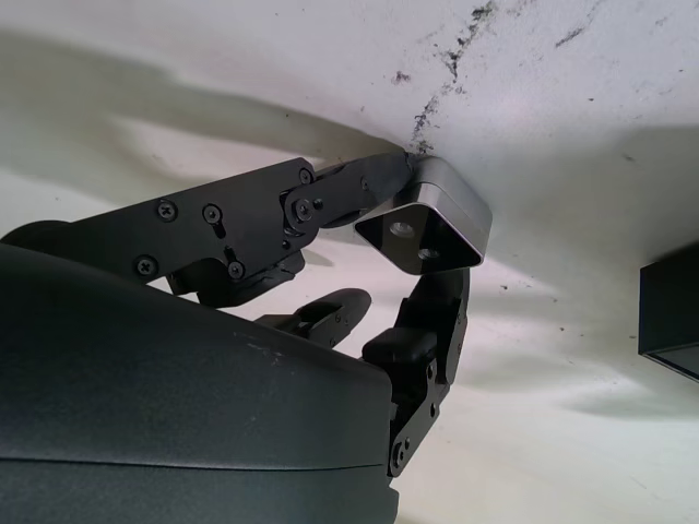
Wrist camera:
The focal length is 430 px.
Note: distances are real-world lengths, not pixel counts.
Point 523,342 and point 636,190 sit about 15 cm from each other.
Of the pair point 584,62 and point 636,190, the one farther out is point 636,190.
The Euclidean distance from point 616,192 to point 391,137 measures 9 cm.
